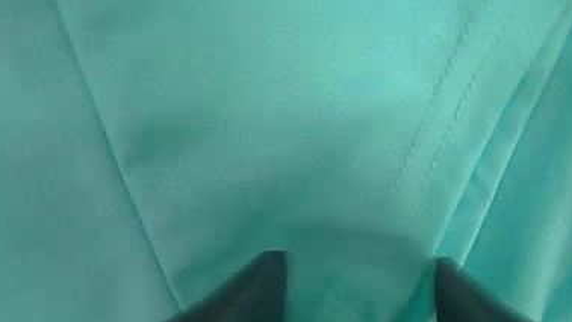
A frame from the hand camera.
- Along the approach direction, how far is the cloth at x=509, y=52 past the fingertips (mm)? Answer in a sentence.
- In the pointing direction, the distance still to close between the jaws and the cloth at x=509, y=52 is 36 mm.
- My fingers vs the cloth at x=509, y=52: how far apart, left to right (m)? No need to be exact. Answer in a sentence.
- Seen from the wrist camera, the cloth at x=509, y=52 is offset from the fingertips by 0.04 m to the right.
